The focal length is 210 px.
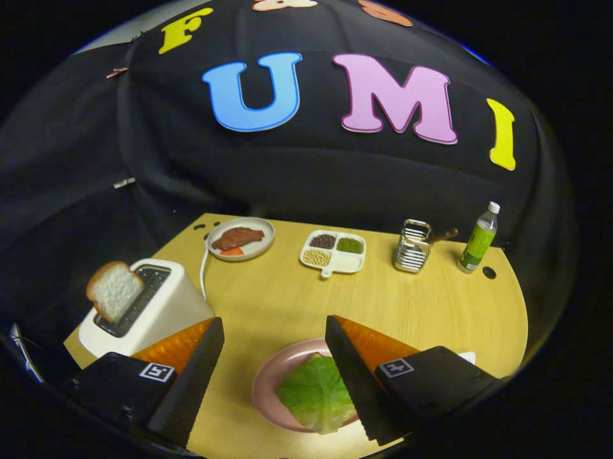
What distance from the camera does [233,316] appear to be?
14.63 inches

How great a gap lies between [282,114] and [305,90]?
11.7cm

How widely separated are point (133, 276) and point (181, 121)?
0.723 metres

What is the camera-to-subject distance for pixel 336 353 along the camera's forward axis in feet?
0.364

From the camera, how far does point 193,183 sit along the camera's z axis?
0.766 metres

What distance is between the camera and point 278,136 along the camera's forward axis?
0.600 m

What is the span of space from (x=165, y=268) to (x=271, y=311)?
9.05 inches

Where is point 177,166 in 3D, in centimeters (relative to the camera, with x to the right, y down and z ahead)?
(-53.3, -31.9, 72.6)

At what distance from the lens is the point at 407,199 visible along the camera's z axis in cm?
63.2

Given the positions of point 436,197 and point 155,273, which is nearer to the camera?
point 155,273

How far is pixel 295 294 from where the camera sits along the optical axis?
1.432 ft

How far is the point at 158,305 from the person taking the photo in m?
0.202

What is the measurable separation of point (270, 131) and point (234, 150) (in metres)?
0.152

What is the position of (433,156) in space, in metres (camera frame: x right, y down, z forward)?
(0.411, -0.264, 0.535)

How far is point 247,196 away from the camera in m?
0.752

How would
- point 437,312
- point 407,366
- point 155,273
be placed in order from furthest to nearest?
1. point 437,312
2. point 155,273
3. point 407,366

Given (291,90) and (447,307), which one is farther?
(291,90)

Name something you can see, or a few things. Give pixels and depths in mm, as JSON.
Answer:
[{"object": "pink plate", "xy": [266, 376], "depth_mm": 247}, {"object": "toaster", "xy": [162, 312], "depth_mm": 203}, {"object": "leafy greens", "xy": [317, 392], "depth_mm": 213}, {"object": "bread slice", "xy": [113, 290], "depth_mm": 180}]
